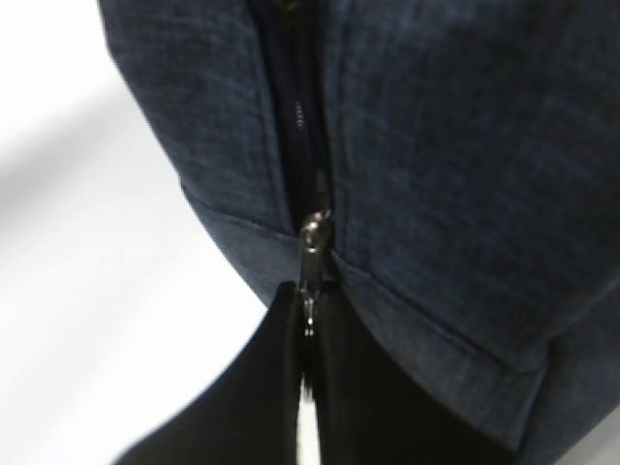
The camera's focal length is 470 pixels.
Is it the case that point (64,288) lies farther from the camera than point (43,63)? Write 1 for yes and 0 for no.
Answer:
0
For the log: distance between point (92,262) and point (331,327)? Use centimeters. Digits only.
Answer:
17.8
What's the distance to point (331,327) from the camera position? Use centimeters. Digits only.
Answer:
9.3
Distance of point (259,418) from the lens? Use centimeters. Digits only.
Answer:
6.6
Tell me how far into the scene point (5,211) sits, measured from the camera. Use centimeters. Digits only.
Answer:
26.6
Looking at this photo, is point (99,151) or point (92,262) farther from where the picture was taken?
Answer:
point (99,151)
